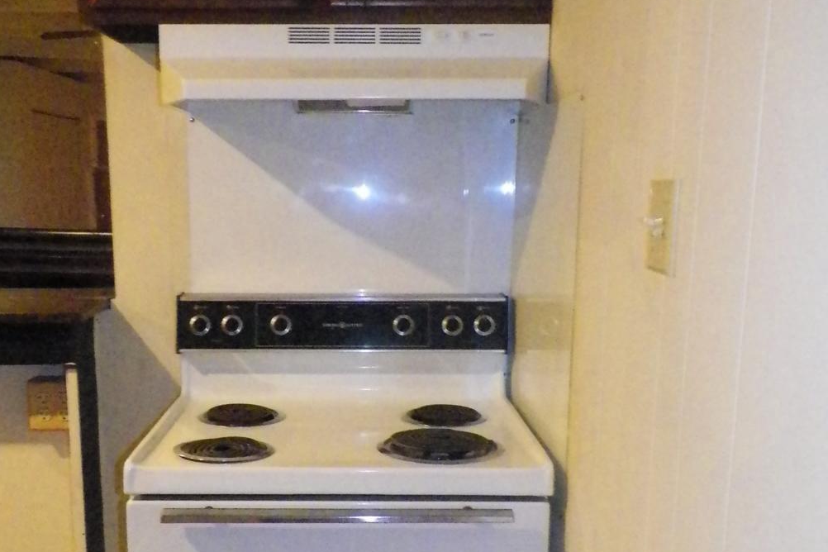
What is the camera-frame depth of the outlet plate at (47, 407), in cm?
220.4
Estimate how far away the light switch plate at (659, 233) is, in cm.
112.5
